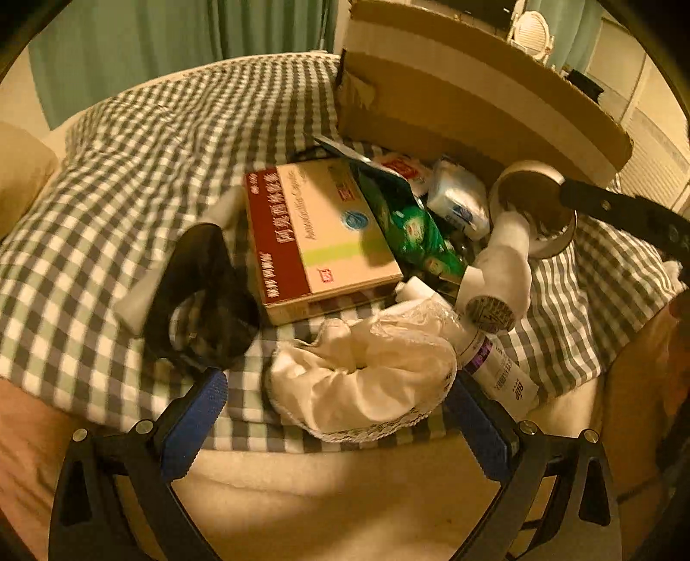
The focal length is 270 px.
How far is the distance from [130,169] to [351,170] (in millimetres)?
211

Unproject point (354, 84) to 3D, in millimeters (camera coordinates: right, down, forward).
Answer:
(15, -172, 165)

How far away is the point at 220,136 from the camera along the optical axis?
0.752 feet

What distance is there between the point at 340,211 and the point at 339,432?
0.118 m

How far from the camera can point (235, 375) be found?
0.422 ft

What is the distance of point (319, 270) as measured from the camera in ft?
0.440

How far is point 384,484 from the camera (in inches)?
4.34

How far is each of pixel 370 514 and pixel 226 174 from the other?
26.3 centimetres

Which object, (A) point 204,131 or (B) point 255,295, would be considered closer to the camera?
(B) point 255,295

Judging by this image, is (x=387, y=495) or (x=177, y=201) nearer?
(x=387, y=495)

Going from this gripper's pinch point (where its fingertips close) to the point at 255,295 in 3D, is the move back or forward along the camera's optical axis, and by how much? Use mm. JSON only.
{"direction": "forward", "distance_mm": 24}

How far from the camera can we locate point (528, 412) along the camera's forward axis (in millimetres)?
124

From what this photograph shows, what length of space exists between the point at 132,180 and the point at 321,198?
18.7 cm

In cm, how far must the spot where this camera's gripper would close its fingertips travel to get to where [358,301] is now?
4.0

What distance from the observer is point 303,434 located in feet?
0.393

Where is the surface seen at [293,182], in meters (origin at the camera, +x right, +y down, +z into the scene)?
(-0.027, -0.073, 0.160)

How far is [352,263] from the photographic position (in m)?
0.138

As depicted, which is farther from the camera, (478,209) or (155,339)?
(478,209)

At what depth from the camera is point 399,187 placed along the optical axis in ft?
0.455

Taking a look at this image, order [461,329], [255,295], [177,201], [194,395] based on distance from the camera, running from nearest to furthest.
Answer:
[194,395], [461,329], [255,295], [177,201]

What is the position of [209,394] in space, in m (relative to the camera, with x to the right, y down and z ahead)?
(-0.049, 0.038, 0.090)

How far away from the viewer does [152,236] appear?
0.160m

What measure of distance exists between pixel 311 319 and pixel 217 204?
10.4 cm

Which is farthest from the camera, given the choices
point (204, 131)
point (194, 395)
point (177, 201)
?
point (204, 131)

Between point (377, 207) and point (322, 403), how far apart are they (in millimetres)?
111

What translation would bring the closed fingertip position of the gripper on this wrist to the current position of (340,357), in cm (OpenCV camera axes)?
(0.3, -0.7, -1.2)

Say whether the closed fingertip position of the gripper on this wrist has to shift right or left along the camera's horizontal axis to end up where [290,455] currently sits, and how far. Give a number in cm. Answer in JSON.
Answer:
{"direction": "left", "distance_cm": 2.2}
